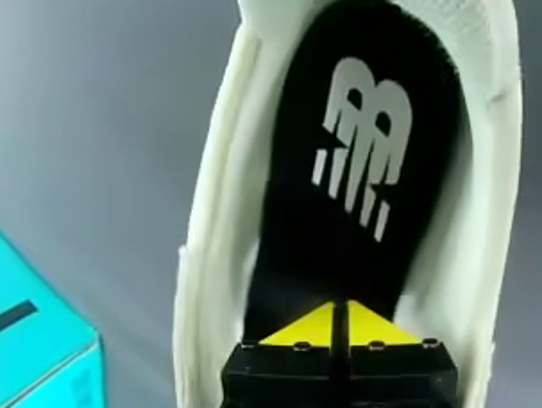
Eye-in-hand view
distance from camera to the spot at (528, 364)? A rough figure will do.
15 cm
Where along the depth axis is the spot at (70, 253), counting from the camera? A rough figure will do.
25 cm
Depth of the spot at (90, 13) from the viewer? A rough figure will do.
20 cm
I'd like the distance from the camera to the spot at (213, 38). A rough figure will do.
17 cm
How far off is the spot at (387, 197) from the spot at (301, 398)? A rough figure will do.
8 cm
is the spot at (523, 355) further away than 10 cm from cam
yes
